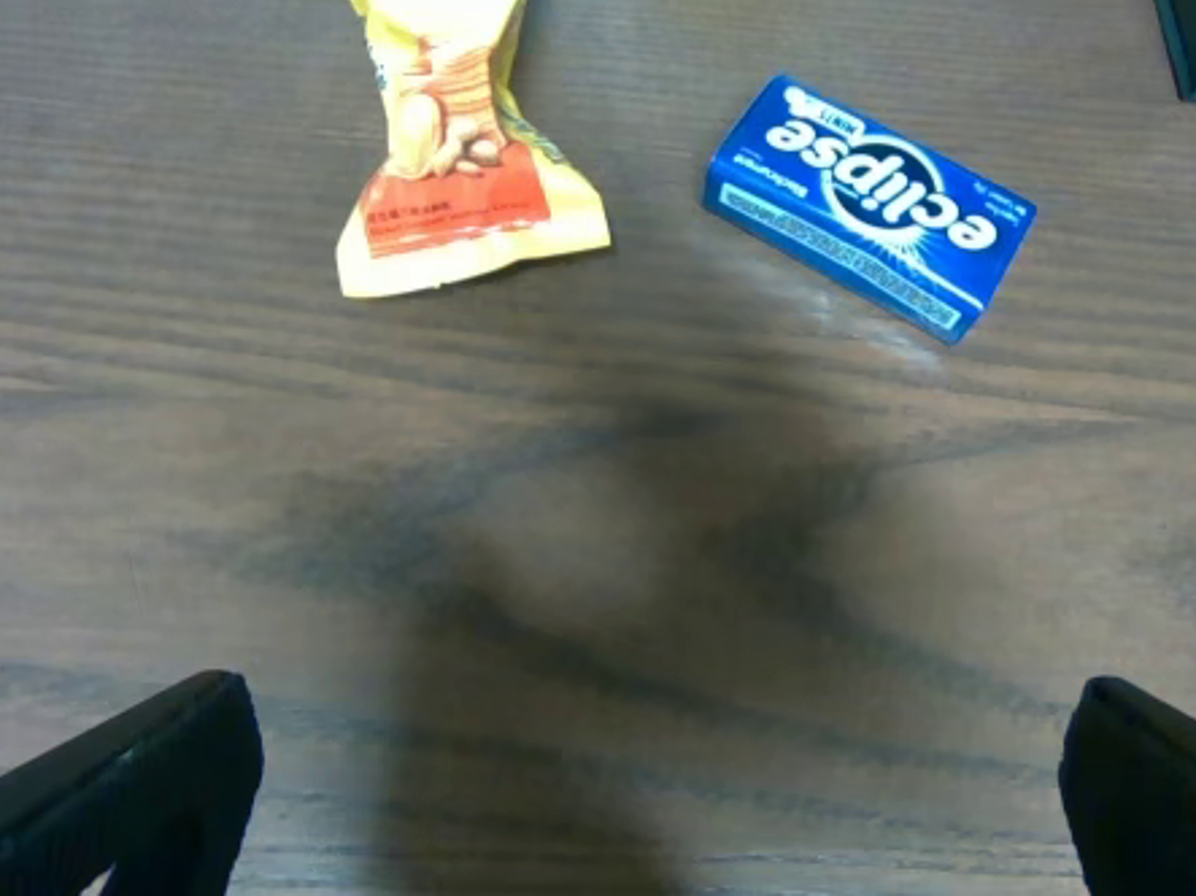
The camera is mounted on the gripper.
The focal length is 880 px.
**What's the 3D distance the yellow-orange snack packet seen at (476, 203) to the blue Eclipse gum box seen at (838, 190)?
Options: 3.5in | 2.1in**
3.5in

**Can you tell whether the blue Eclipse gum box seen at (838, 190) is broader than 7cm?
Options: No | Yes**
No

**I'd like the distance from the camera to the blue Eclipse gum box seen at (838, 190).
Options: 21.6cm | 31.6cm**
21.6cm

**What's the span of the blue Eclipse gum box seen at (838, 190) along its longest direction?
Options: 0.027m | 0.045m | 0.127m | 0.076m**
0.076m

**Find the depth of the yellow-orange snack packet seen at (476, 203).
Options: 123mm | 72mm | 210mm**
210mm

